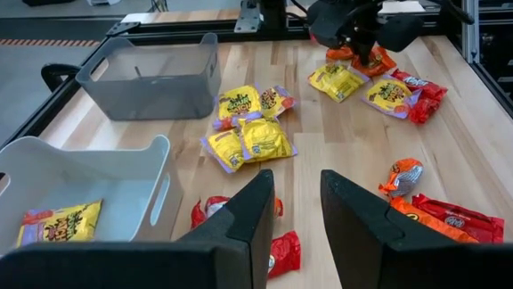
[INFO] fingertips to the red candy packet at (484, 227): Right: 8.0 inches, down: 5.3 inches, forward: 5.6 inches
